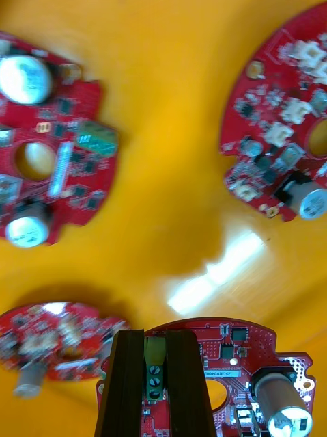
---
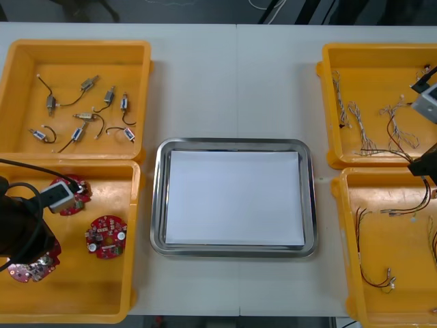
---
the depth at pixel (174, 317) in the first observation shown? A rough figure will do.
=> The camera sees pixel (174, 317) in the first observation shown at a depth of 18 cm.
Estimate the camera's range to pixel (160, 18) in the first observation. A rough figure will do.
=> The depth at pixel (160, 18) in the first observation is 11 cm.
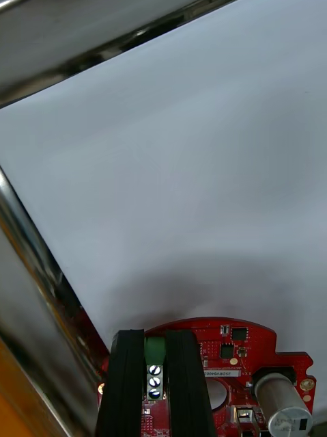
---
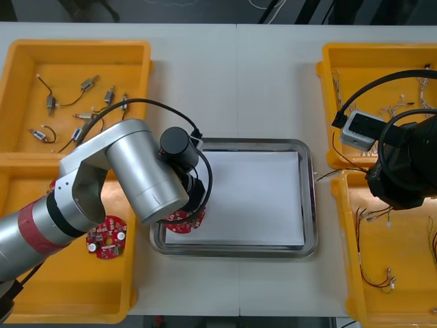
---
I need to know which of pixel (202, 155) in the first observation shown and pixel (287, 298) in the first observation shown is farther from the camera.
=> As for pixel (202, 155) in the first observation shown and pixel (287, 298) in the first observation shown, the farther away is pixel (287, 298) in the first observation shown.
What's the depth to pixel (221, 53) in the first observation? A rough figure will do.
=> The camera's distance to pixel (221, 53) in the first observation comes out to 11 cm.
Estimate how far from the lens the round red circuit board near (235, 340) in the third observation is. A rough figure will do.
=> In camera coordinates, the round red circuit board near (235, 340) in the third observation has a depth of 12 cm.
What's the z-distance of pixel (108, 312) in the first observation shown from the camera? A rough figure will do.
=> Relative to the camera, pixel (108, 312) in the first observation shown sits at a depth of 17 cm.
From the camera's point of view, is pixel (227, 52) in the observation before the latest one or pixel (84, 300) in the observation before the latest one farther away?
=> Of pixel (84, 300) in the observation before the latest one and pixel (227, 52) in the observation before the latest one, the one with the larger depth is pixel (84, 300) in the observation before the latest one.
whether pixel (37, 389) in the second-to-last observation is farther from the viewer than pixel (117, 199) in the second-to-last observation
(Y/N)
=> Y.
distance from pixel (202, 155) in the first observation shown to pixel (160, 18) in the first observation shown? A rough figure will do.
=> Straight-line distance, pixel (202, 155) in the first observation shown to pixel (160, 18) in the first observation shown: 6 cm.
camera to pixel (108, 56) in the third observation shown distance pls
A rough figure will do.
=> As far as I can tell, pixel (108, 56) in the third observation shown is 9 cm from the camera.
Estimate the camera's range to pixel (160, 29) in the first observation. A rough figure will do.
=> Measured from the camera, pixel (160, 29) in the first observation is 11 cm away.
